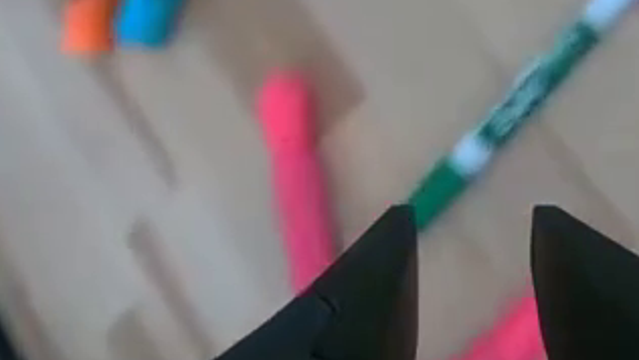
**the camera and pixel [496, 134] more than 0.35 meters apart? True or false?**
False

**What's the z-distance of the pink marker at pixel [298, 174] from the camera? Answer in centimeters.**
23.4 centimeters, roughly.

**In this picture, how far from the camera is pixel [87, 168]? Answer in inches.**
Roughly 12.2 inches from the viewpoint.

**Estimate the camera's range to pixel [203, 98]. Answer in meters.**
That's 0.270 meters.

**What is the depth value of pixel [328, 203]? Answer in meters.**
Depth: 0.244 meters.

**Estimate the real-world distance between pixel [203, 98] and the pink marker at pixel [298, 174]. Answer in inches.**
My estimate is 2.4 inches.

